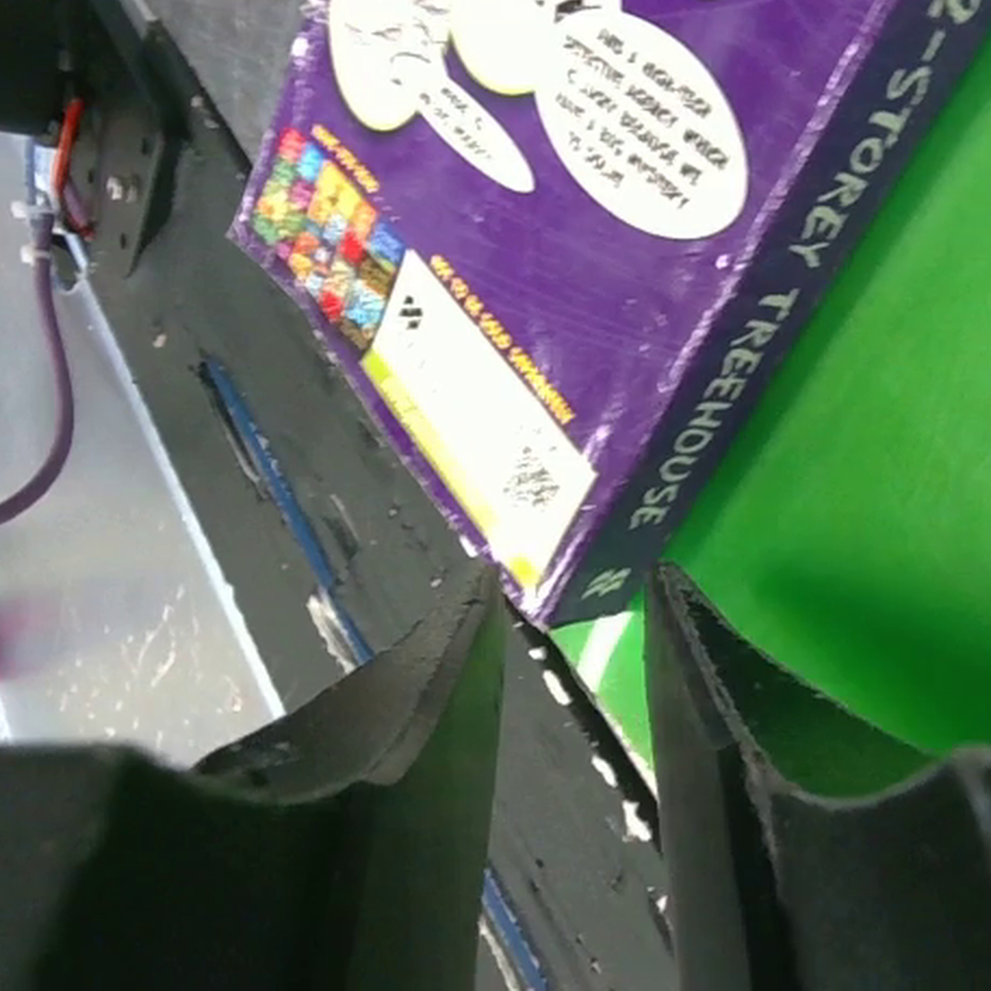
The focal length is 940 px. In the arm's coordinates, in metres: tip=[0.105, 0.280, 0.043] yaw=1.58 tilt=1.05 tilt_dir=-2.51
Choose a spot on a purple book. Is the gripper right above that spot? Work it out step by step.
Purple book: pixel (597, 133)
Where the gripper would land: (610, 571)
Offset right in the image: about 0.003 m
Offset up in the image: about 0.069 m
Image right, in the arm's axes = (cos(yaw), sin(yaw)) = (cos(1.58), sin(1.58)) = (-0.009, 1.000)
Image up, in the arm's axes = (-sin(yaw), cos(yaw)) = (-1.000, -0.009)
Move = offset right * image right + offset up * image up = 0.003 * (-0.009, 1.000) + 0.069 * (-1.000, -0.009) = (-0.069, 0.002) m
New position = tip + move = (0.105, 0.280) + (-0.069, 0.002) = (0.036, 0.282) m
Length of the move = sqrt((-0.069)^2 + 0.002^2) = 0.069 m
Lined up (within 0.02 m)? 0.069 >= 0.02, so no
